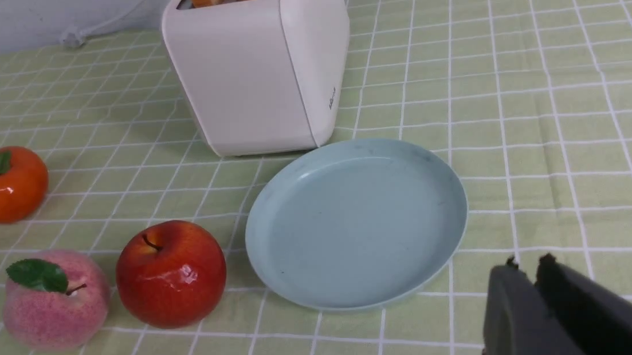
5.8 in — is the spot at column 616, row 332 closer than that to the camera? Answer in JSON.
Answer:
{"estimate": true}
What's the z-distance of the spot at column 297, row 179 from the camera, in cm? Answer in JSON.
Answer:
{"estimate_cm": 49.3}
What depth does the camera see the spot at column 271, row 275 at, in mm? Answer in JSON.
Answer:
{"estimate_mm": 422}
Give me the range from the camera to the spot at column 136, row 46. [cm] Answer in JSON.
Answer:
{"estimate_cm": 82.5}
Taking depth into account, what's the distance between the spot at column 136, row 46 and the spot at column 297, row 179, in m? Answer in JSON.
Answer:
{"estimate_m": 0.473}
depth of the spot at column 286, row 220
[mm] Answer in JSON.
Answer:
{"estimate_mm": 466}
